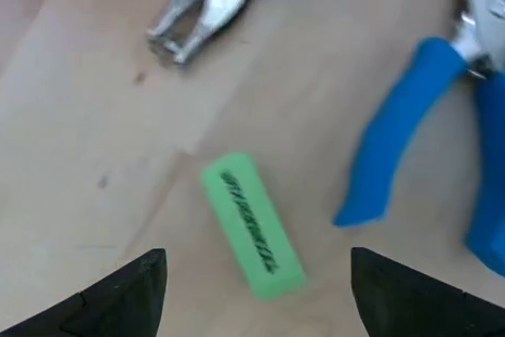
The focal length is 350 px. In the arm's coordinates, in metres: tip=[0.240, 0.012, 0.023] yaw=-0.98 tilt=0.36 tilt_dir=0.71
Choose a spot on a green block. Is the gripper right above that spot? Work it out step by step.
Green block: at (247, 225)
Spot straight below the gripper: (252, 248)
Gap right in the image ≈ -0.002 m
Gap up in the image ≈ 0.009 m
Image right, in the arm's axes = (cos(yaw), sin(yaw)) = (cos(-0.98), sin(-0.98)) = (0.557, -0.830)
Image up, in the arm's axes = (-sin(yaw), cos(yaw)) = (0.830, 0.557)
Move = gap right × image right + gap up × image up = -0.002 × (0.557, -0.830) + 0.009 × (0.830, 0.557) = (0.006, 0.007) m
New position = tip + move = (0.240, 0.012) + (0.006, 0.007) = (0.246, 0.019) m
Distance to move = √(0.006² + 0.007²) = 0.009 m
Lined up (within 0.02 m)? 0.009 < 0.02, so yes
